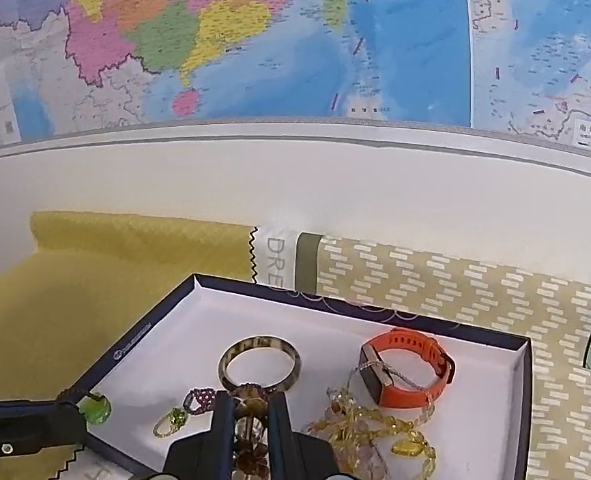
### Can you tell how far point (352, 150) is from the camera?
Point (352, 150) sits about 37 centimetres away.

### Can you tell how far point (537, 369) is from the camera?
Point (537, 369) sits about 27 centimetres away.

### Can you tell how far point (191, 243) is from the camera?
Point (191, 243) sits about 46 centimetres away.

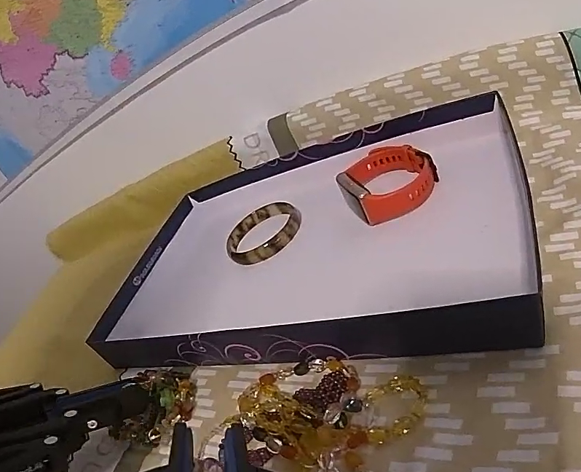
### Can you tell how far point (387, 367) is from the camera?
Point (387, 367) sits about 20 centimetres away.

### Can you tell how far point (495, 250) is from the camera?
Point (495, 250) sits about 22 centimetres away.

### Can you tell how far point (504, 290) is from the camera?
Point (504, 290) sits about 20 centimetres away.

